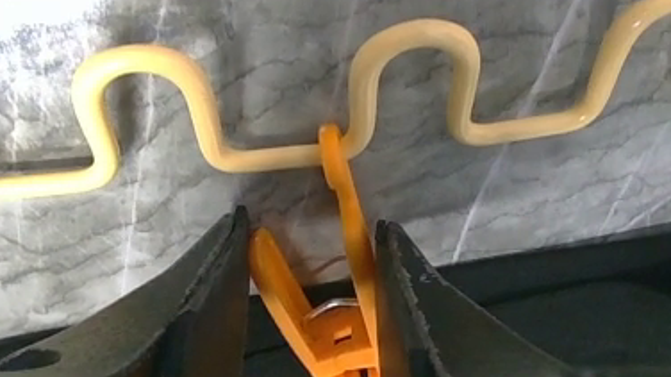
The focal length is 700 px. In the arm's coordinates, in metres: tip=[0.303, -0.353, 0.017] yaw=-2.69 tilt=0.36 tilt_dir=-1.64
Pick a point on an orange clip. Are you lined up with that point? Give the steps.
Orange clip: at (332, 336)
Where the gripper would land: (312, 217)
Error right in the picture: about 0.003 m
Error up in the picture: about -0.025 m
Picture right, in the arm's axes = (cos(yaw), sin(yaw)) = (cos(-2.69), sin(-2.69)) = (-0.900, -0.436)
Picture up, in the arm's axes = (-sin(yaw), cos(yaw)) = (0.436, -0.900)
Move = error right * picture right + error up * picture up = 0.003 * (-0.900, -0.436) + (-0.025) * (0.436, -0.900) = (-0.014, 0.021) m
Target = tip + move = (0.303, -0.353) + (-0.014, 0.021) = (0.289, -0.332) m
Distance to move = sqrt((-0.014)^2 + 0.021^2) = 0.025 m
Lined up (within 0.02 m)? 0.025 >= 0.02, so no
